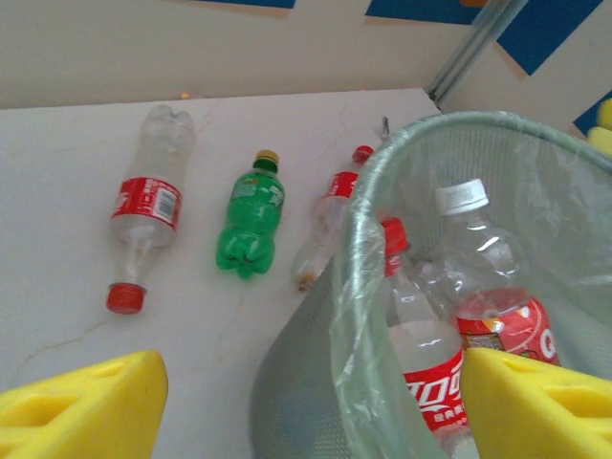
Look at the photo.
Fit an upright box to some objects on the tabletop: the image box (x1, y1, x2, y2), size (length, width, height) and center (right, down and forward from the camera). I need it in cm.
1. green plastic bottle: [216, 150, 285, 279], [15.7, 5.7, 6.1], [-5.9, -2.3, 43.0] cm

